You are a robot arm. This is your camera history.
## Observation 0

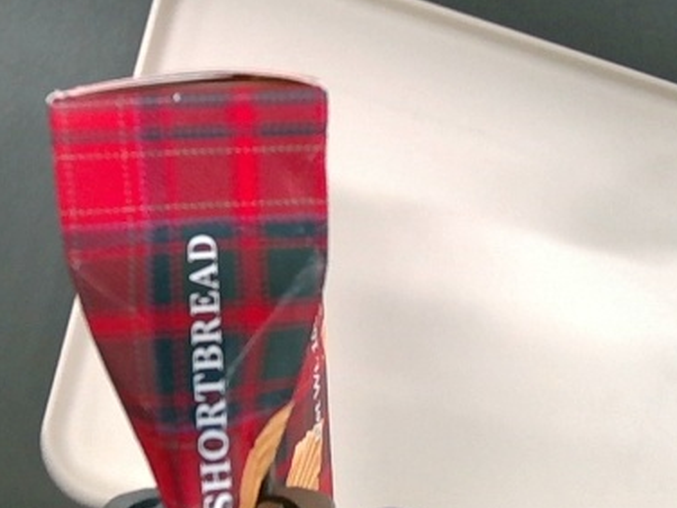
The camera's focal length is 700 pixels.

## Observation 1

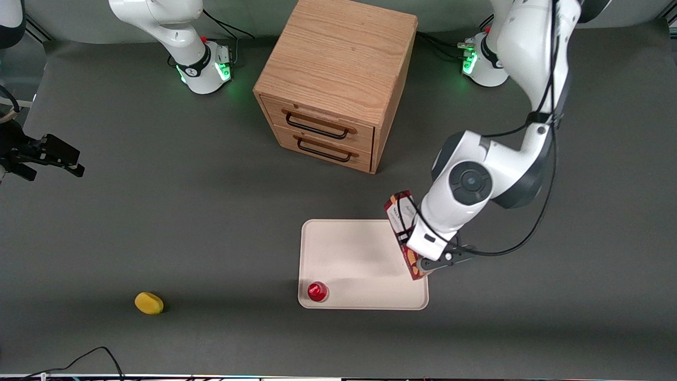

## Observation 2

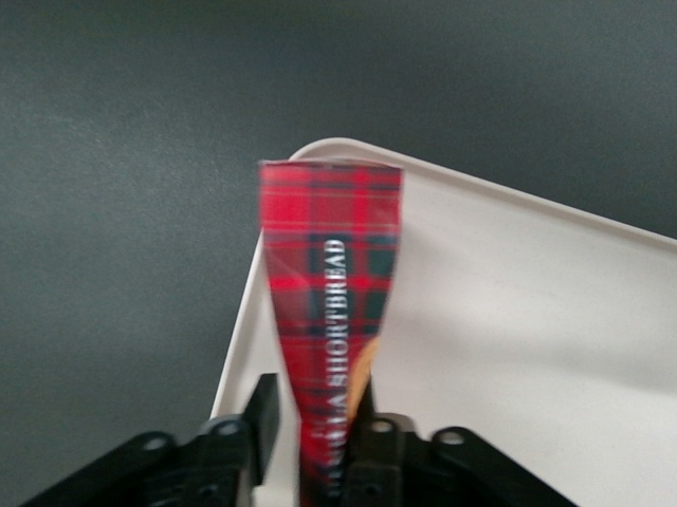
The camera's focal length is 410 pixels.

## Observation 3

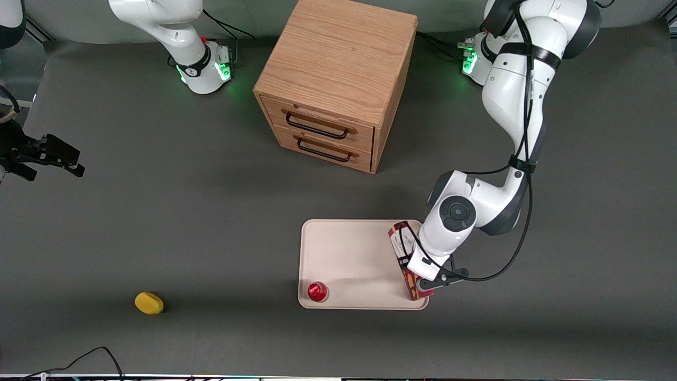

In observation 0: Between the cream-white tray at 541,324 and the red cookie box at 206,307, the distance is 29.5 cm.
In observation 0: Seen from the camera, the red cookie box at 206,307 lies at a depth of 9.7 cm.
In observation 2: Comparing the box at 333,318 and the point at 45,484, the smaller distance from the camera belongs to the box at 333,318.
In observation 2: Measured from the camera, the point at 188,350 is 21.2 cm away.
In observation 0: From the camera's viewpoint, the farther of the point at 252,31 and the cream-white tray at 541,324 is the cream-white tray at 541,324.
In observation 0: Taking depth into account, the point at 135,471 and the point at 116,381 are 26.0 cm apart.
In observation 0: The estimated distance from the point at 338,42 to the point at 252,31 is 4.1 cm.
